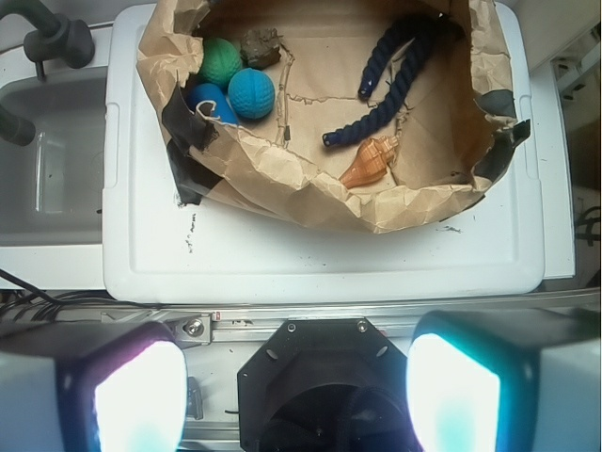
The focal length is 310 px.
Q1. Give me the depth of the spot at (x=63, y=218).
A1. 29.3 centimeters

Q2. Estimate how far the spot at (x=443, y=106) lies from the shell at (x=371, y=161) in the physical scene.
A2. 9.0 centimeters

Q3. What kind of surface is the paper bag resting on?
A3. It is resting on a flat white plastic surface beside a grey sink.

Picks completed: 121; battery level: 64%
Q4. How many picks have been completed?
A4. 121 picks

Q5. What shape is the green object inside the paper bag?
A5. The green object is round like a ball.

Q6. For this image, determine the depth of the shell at (x=371, y=161).
A6. 25.9 centimeters

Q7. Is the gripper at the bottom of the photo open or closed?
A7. The gripper is open, with a wide gap between its two fingers.

